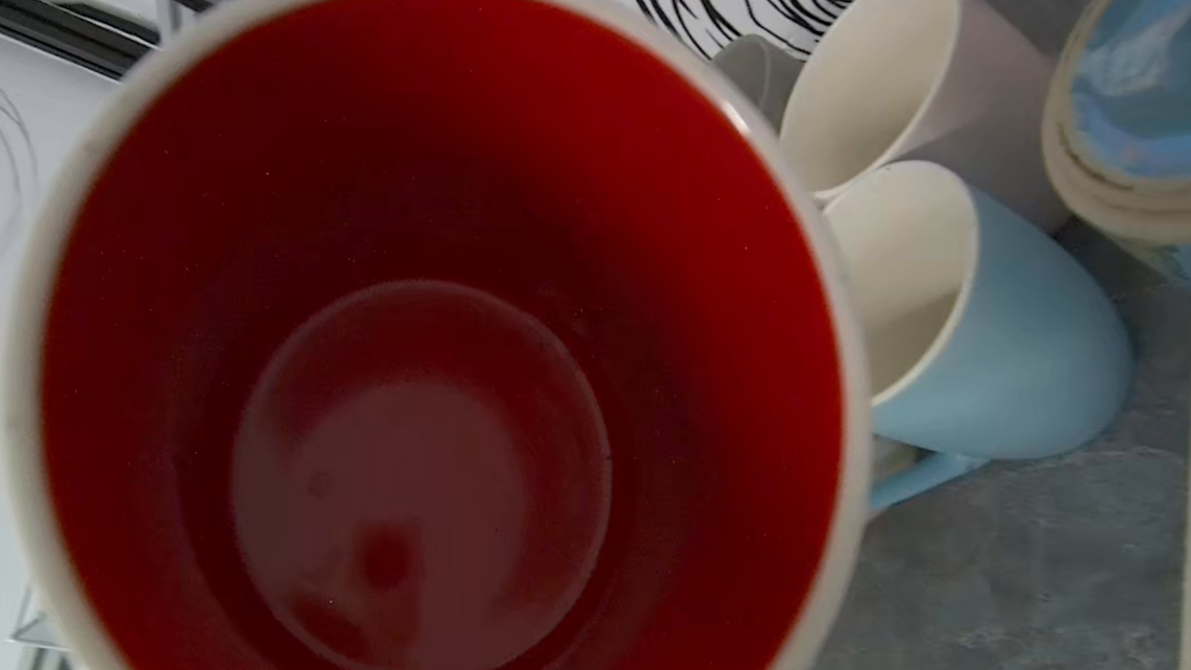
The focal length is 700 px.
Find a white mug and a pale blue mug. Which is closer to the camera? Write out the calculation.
White mug: at (892, 46), depth ≈ 27.5 cm
Pale blue mug: at (989, 325), depth ≈ 20.3 cm
Compare the depths: 20.3 < 27.5
Closer to the camera: pale blue mug
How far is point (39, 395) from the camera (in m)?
0.059
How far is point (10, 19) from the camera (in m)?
0.620
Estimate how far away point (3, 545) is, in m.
0.597
